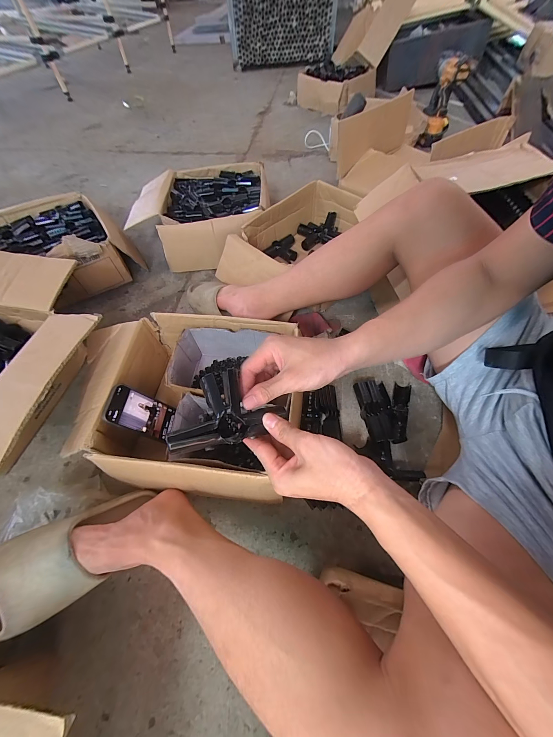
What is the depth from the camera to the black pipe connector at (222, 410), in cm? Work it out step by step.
Edge pixels: (165, 437), (285, 412)
Physical span parallel to the image plane ≈ 13.6 cm
Span in pixels = sqrt((285 - 165)^2 + (437 - 412)^2) = 123 px
Focal length ≈ 270 px
Depth = focal length * physical span / span in pixels = 270 * 13.6 / 123 = 29.9 cm
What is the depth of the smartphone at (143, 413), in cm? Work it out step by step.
Edge pixels: (108, 401), (171, 423)
Physical span parallel to the image plane ≈ 12.2 cm
Span in pixels = sqrt((171 - 108)^2 + (423 - 401)^2) = 67 px
Depth = focal length * physical span / span in pixels = 270 * 12.2 / 67 = 49.2 cm
